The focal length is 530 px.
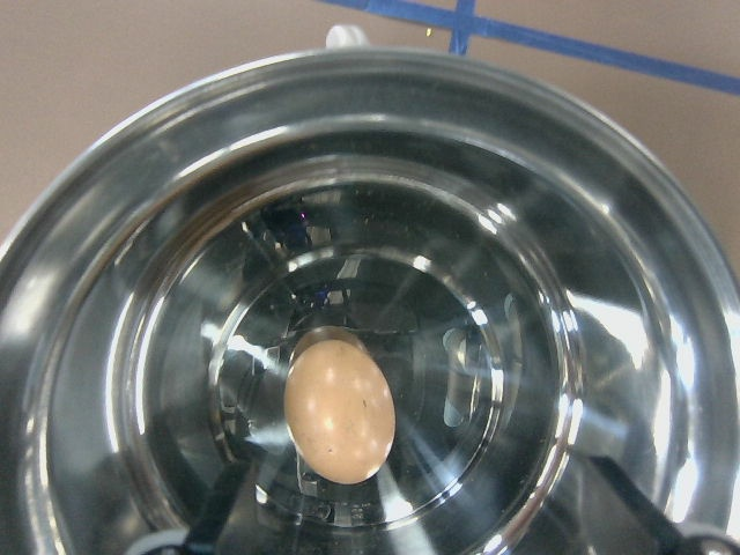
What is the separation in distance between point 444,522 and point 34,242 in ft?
0.678

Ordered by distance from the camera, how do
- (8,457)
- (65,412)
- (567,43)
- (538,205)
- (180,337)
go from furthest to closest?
1. (567,43)
2. (180,337)
3. (538,205)
4. (65,412)
5. (8,457)

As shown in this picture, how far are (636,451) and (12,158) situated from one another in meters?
0.307

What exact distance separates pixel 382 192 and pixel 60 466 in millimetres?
148

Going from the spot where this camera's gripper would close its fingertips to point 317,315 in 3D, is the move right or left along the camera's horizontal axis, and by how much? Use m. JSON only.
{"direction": "left", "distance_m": 0.038}

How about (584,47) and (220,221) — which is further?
(584,47)

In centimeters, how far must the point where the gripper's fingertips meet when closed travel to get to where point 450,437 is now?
10.0

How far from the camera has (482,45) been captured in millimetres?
287

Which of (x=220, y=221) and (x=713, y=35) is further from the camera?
(x=713, y=35)

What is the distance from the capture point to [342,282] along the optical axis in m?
0.244

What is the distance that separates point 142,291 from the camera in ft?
0.641

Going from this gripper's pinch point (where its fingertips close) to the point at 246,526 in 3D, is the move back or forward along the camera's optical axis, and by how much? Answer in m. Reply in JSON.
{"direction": "back", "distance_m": 0.025}

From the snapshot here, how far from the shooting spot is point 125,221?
0.515ft

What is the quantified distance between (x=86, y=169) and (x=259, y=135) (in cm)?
4.8

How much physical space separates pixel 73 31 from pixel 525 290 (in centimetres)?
24.9

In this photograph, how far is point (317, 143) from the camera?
17.6 centimetres

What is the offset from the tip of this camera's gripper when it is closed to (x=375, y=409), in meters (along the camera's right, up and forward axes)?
(-0.012, 0.007, 0.045)

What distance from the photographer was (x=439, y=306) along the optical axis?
250 mm

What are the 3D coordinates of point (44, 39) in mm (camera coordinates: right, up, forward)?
(-161, 115, 258)

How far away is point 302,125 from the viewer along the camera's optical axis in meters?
0.162

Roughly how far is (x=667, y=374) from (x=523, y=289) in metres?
0.067

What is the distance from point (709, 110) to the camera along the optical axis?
1.004 feet

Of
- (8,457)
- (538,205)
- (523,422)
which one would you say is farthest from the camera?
(523,422)

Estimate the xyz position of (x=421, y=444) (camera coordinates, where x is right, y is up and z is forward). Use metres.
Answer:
(0.022, -0.080, 0.255)

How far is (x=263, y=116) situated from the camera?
15.6cm

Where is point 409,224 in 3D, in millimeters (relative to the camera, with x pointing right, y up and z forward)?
(15, 22, 233)

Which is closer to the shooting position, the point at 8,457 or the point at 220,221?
the point at 8,457
